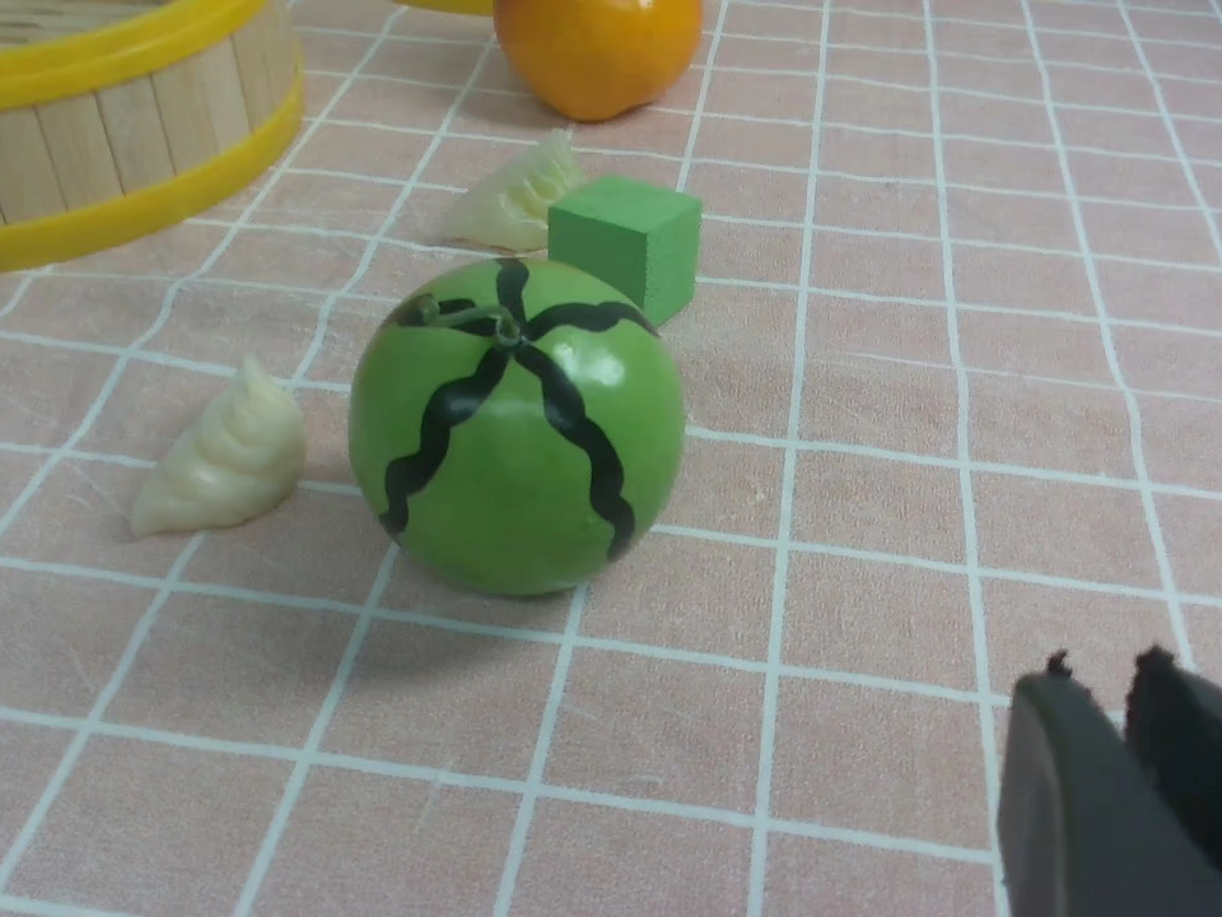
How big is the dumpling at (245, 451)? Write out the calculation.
Actual span ≈ 4.4 cm
Edges: (177, 532), (292, 396)
Span in the image = √((292 - 177)² + (532 - 396)²) = 178 px
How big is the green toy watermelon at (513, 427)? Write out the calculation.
Actual span ≈ 7.1 cm
Edges: (378, 518), (656, 332)
Span in the image = √((656 - 378)² + (518 - 332)²) = 334 px
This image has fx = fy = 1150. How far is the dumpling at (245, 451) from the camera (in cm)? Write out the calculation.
Distance from the camera = focal length × actual span / span in the image = 1150 × 4.4 / 178 = 28.4 cm
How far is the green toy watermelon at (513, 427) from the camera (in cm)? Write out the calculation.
Distance from the camera = focal length × actual span / span in the image = 1150 × 7.1 / 334 = 24.4 cm
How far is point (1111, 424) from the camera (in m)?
0.334
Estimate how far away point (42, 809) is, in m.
0.234
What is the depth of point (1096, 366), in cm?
35.4
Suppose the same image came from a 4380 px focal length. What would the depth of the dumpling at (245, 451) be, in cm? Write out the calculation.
Distance from the camera = focal length × actual span / span in the image = 4380 × 4.4 / 178 = 108.3 cm
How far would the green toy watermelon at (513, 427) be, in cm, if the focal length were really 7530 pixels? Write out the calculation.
Distance from the camera = focal length × actual span / span in the image = 7530 × 7.1 / 334 = 160.1 cm
